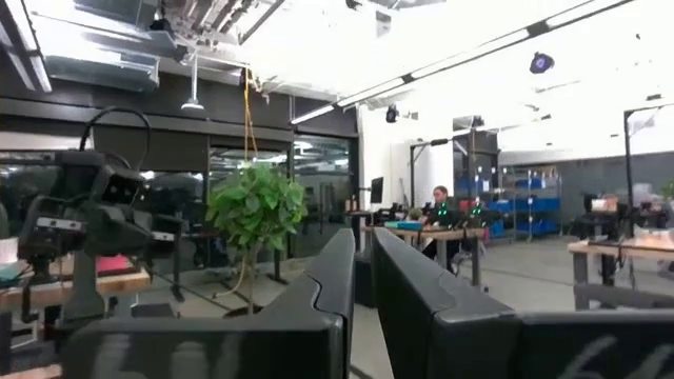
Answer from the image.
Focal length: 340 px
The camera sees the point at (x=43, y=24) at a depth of 2.7 metres.
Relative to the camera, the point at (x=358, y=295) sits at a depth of 3.6 metres.
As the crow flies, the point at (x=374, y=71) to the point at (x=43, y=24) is 3.0 metres.
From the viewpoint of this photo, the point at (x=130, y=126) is 4.0 metres away.
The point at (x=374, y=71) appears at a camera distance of 3.9 metres.
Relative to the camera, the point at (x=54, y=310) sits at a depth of 1.4 metres.
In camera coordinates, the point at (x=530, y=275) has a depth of 4.3 metres.
